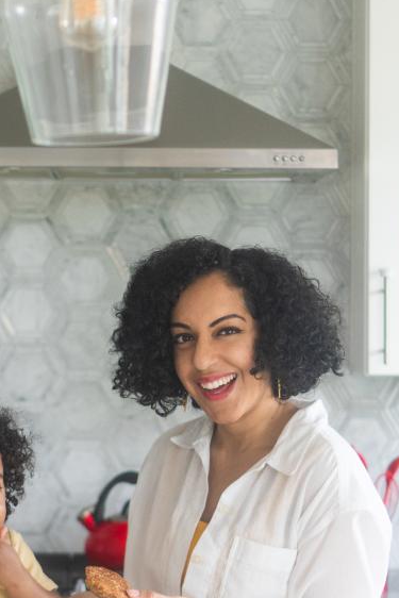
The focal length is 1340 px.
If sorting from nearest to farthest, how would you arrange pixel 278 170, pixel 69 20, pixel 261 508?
pixel 69 20, pixel 261 508, pixel 278 170

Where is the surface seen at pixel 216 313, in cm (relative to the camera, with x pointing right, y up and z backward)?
(3, -2, -205)

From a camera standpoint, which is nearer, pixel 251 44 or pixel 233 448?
pixel 233 448

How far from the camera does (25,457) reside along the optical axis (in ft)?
6.75

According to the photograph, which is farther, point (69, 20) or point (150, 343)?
point (150, 343)

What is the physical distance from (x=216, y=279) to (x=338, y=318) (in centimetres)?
99

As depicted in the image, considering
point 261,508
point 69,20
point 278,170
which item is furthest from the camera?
point 278,170

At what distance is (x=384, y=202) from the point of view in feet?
10.2

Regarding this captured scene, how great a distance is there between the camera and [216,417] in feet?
6.75

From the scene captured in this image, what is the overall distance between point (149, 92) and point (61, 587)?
6.84 ft

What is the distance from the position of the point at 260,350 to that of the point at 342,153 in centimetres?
145

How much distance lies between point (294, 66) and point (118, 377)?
143 cm

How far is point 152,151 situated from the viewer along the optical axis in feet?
9.58

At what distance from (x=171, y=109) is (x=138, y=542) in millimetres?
1182

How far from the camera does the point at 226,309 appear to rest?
2057 mm

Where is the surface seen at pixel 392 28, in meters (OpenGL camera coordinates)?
(0.44, 0.61, -3.13)

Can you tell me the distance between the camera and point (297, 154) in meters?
2.93

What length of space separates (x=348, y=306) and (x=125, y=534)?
84cm

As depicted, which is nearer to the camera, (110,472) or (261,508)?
(261,508)

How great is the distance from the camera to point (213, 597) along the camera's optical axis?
1.94 m

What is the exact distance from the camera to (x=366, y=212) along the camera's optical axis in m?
3.11

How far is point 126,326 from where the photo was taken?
220cm

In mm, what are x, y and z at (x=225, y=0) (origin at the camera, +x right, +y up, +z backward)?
(62, 745, -3427)
